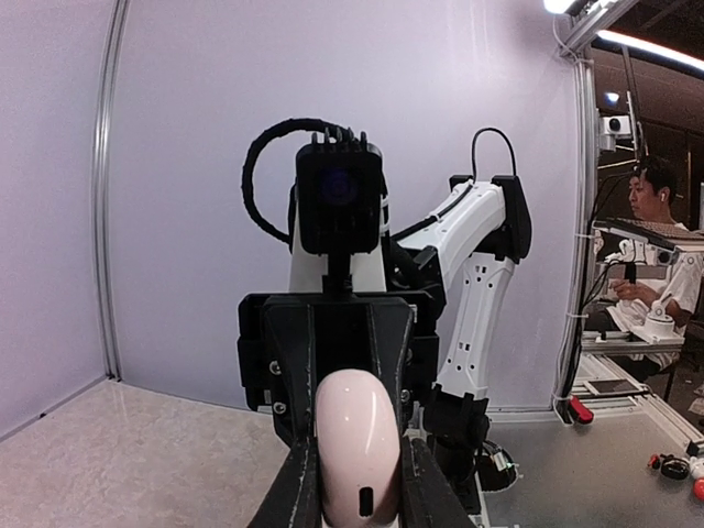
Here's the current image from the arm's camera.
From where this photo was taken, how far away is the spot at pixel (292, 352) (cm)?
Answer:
Roughly 15 centimeters.
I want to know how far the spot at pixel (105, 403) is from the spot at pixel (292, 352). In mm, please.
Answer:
approx 741 millimeters
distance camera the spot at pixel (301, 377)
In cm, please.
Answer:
Close to 14 centimeters.
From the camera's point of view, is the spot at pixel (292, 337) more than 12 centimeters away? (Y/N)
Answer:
Y.
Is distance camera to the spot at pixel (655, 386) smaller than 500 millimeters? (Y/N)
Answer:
N.
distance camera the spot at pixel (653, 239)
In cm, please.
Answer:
The camera is 52 centimeters from the spot at pixel (653, 239).
